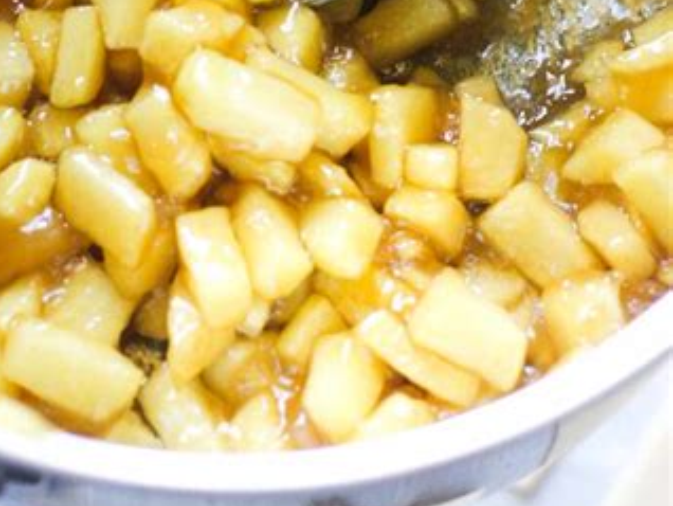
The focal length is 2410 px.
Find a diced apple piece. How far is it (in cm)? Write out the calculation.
Position in the image: (246, 106)
Edges: (178, 73), (312, 140)
Apparent size = √((312 - 178)² + (140 - 73)²) = 150 px
True size ≈ 2.2 cm
Distance from the camera = focal length × true size / apparent size = 2410 × 2.2 / 150 = 35.3 cm
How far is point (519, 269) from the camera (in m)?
0.364
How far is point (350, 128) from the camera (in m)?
0.366
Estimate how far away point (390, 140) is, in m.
0.369
